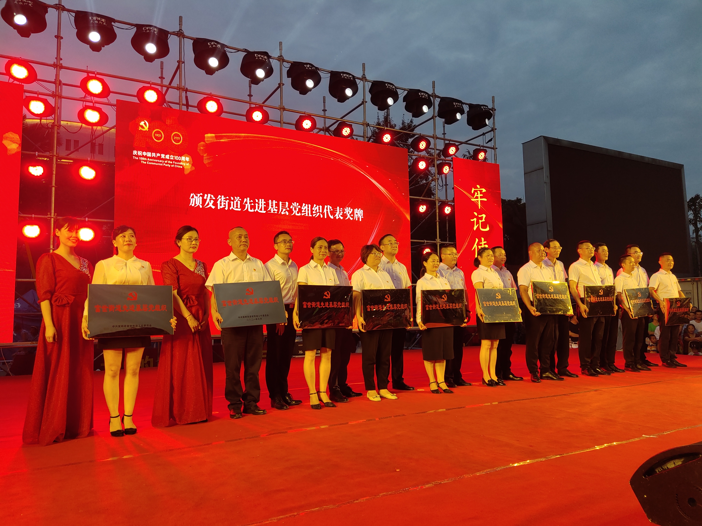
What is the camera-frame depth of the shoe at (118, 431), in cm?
390.4
